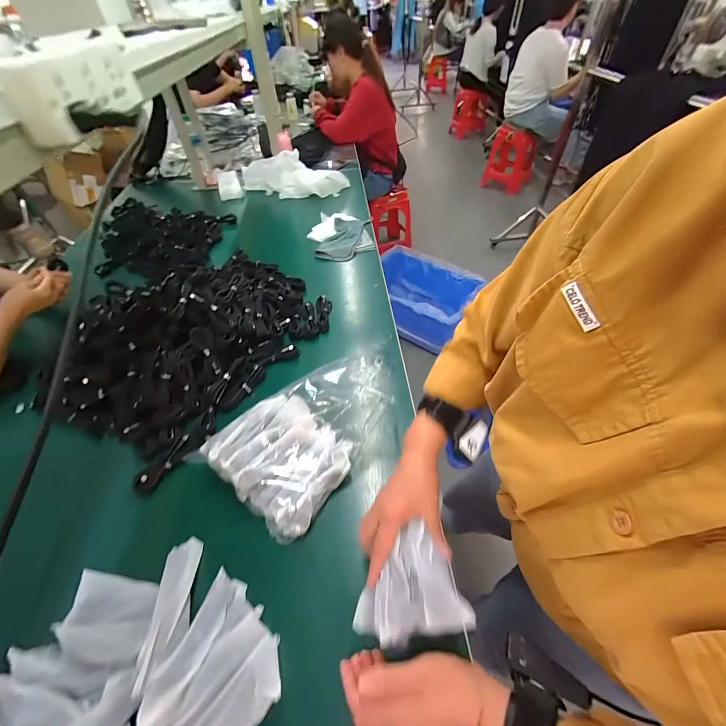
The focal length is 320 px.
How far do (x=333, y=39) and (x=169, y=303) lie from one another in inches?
66.75

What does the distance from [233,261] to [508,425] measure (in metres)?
0.89

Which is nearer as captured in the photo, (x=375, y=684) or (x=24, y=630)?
(x=375, y=684)

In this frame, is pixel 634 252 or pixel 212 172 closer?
pixel 634 252

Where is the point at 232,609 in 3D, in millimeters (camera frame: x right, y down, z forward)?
(-165, 312, 404)

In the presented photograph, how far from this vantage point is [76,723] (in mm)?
319

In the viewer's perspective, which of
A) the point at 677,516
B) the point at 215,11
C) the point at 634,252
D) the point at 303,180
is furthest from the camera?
the point at 303,180

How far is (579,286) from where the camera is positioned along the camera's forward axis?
196mm

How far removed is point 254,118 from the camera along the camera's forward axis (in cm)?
195.2

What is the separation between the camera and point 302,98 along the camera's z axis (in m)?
2.05

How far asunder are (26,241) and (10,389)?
50.5 centimetres

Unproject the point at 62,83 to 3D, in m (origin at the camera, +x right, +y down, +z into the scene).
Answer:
(-0.237, -0.221, 0.252)

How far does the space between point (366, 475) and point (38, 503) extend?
54.9 centimetres

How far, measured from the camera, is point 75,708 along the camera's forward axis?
34.0 cm

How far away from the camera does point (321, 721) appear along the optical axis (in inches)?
16.39

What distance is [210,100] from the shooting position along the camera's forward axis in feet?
5.59

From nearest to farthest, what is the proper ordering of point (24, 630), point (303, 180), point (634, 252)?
point (634, 252) < point (24, 630) < point (303, 180)

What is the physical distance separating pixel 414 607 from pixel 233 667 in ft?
0.74

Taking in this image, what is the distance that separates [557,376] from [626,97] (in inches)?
83.62

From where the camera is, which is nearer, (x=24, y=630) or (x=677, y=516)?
(x=677, y=516)

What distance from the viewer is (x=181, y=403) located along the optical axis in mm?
603

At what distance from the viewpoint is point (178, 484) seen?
0.56 m

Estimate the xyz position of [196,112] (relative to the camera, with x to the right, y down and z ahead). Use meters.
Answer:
(-0.837, -1.256, 1.600)
